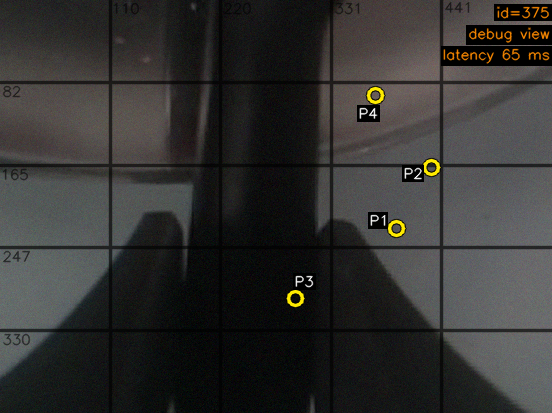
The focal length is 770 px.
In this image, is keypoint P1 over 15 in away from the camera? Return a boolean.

False

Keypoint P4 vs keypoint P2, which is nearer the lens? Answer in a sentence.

It looks like keypoint P4 is nearer.

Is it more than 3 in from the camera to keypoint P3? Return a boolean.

True

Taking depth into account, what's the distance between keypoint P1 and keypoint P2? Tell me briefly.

Around 0.6 in, point to point.

